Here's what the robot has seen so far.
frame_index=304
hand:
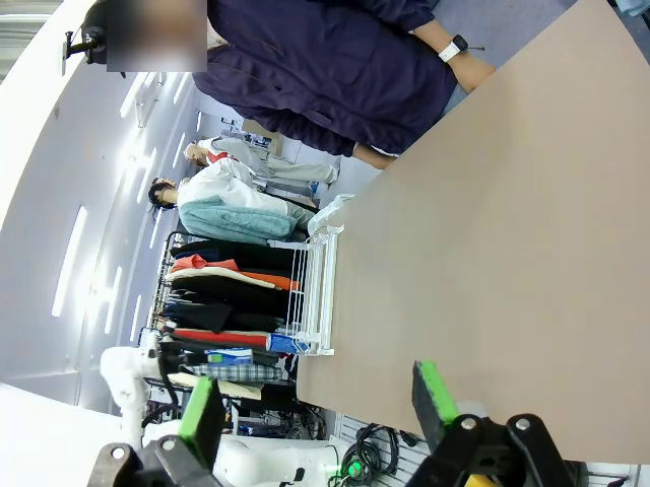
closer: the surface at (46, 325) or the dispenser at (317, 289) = the dispenser at (317, 289)
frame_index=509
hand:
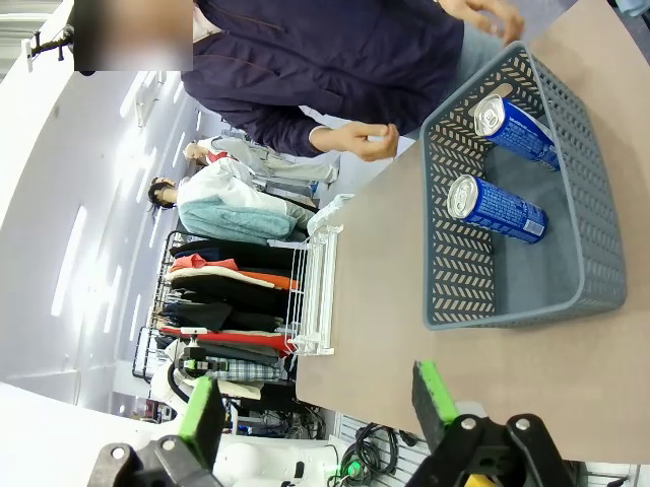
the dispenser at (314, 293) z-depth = 1.18 meters
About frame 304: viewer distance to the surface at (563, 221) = 0.39 meters
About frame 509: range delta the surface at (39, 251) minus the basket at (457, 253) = 1.80 meters
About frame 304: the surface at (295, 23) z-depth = 0.65 meters
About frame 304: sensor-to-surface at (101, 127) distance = 2.84 meters
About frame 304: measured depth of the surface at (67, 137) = 2.37 meters
